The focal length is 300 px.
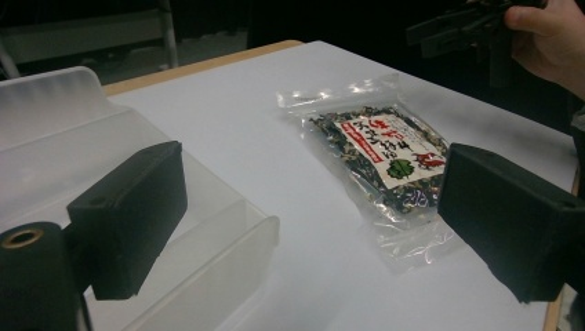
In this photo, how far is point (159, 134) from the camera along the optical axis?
0.867 feet

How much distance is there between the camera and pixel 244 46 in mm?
2405

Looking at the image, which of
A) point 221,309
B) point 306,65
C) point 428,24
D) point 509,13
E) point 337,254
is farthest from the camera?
point 306,65

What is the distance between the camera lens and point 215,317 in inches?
6.96

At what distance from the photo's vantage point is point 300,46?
647 millimetres

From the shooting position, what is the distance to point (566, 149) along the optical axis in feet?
1.398

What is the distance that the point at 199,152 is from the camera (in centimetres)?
33.0

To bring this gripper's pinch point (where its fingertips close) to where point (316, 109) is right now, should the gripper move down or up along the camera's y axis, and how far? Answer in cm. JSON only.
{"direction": "up", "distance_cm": 7.2}

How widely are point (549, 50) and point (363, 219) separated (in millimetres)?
302

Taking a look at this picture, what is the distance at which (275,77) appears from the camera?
0.503 m

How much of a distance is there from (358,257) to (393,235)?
4.2 centimetres

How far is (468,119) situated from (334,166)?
273mm

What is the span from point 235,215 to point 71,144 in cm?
15.8

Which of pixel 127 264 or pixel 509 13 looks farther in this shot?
pixel 509 13

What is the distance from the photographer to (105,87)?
1.405ft

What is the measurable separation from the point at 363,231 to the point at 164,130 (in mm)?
252

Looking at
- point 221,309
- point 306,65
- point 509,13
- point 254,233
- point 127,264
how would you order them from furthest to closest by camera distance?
point 306,65 → point 509,13 → point 221,309 → point 254,233 → point 127,264

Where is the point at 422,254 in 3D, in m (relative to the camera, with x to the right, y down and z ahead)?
(0.114, 0.077, 0.260)

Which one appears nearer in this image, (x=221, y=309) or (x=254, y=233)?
(x=254, y=233)

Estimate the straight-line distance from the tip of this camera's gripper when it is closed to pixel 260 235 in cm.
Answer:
6.6

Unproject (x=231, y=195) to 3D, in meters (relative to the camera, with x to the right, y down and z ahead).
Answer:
(-0.045, 0.022, 0.220)

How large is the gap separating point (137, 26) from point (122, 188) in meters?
1.878

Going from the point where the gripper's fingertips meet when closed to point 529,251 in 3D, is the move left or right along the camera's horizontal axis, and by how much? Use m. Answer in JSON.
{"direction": "right", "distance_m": 0.050}

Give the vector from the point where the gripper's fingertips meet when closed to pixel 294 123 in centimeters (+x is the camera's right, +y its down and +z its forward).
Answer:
(-0.2, -5.2, 29.3)

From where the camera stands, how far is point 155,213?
0.078 meters

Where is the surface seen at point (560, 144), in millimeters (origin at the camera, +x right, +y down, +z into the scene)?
(394, -32, 436)

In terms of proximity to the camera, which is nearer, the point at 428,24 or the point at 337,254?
the point at 337,254
